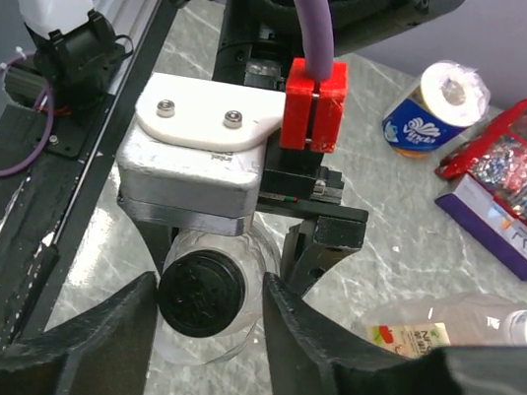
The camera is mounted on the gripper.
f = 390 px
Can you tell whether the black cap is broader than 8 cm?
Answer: No
